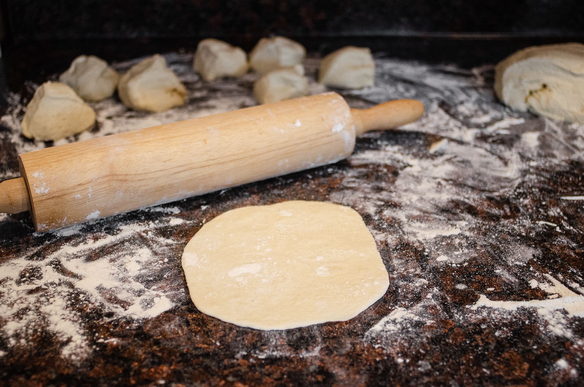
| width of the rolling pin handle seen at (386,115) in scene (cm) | 2.5 |
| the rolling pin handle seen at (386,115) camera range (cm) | 56.1 |
